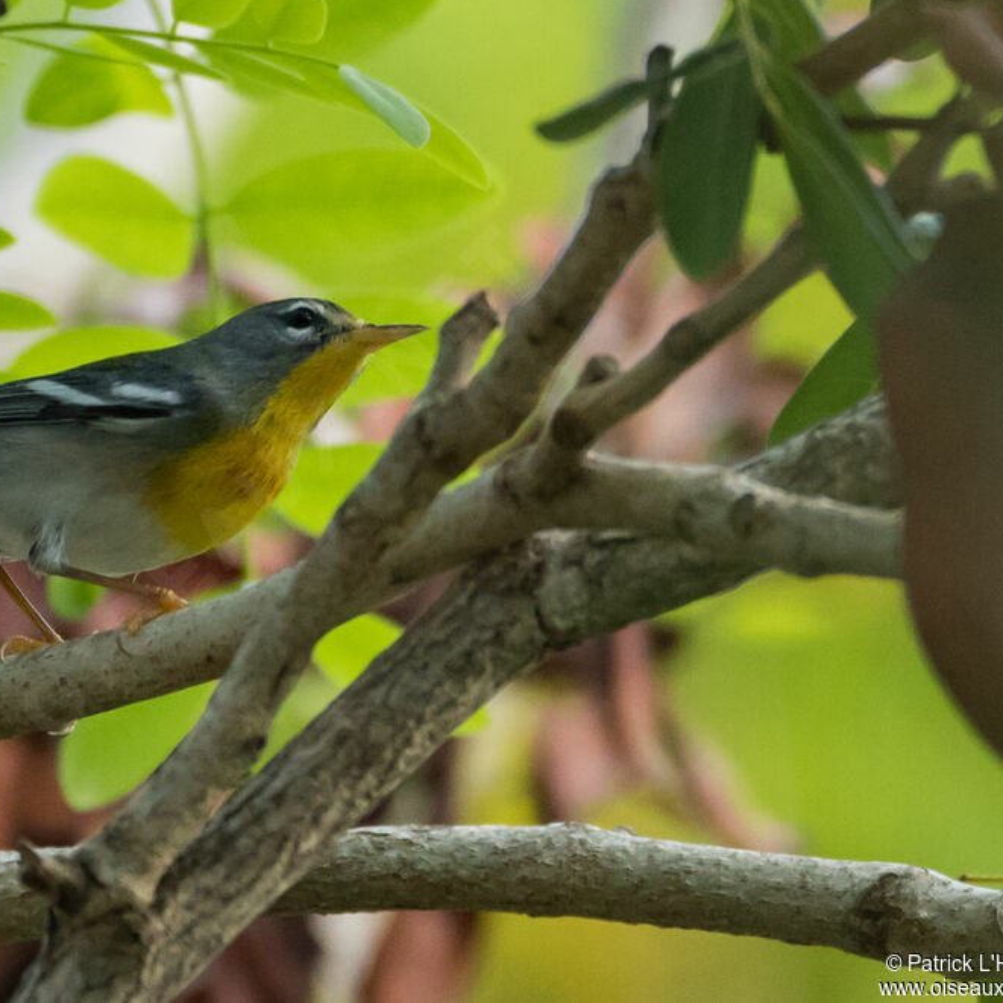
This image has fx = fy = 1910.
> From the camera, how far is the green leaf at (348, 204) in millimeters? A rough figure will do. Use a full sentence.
Measured from the camera, the green leaf at (348, 204) is 283mm away.
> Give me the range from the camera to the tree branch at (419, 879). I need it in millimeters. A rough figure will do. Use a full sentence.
The camera is separated from the tree branch at (419, 879) by 259mm.
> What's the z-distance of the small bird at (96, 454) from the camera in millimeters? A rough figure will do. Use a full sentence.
From the viewpoint of this photo, the small bird at (96, 454) is 321mm away.
